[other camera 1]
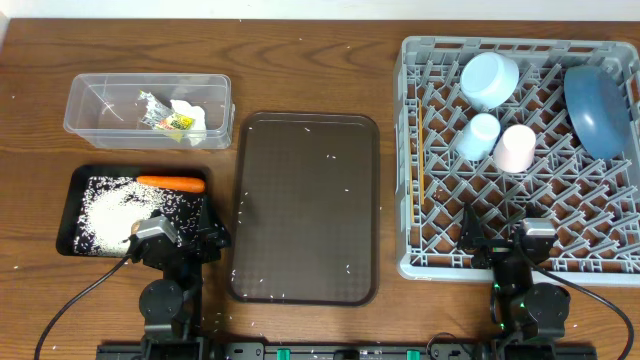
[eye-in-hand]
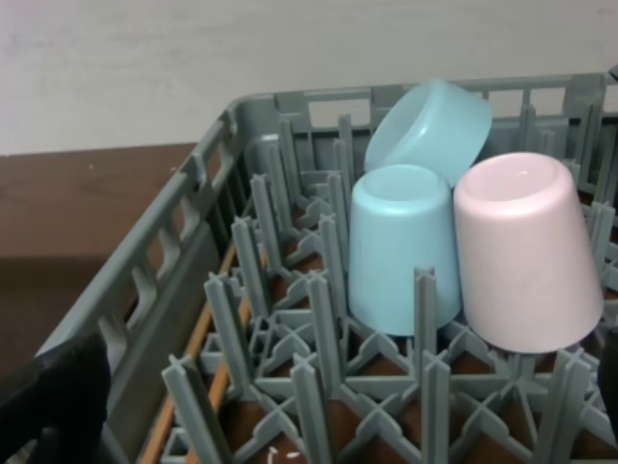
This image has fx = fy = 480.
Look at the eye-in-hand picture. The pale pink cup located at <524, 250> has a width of 2.5 inches.
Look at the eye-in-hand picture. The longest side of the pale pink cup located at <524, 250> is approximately 3.9 inches.
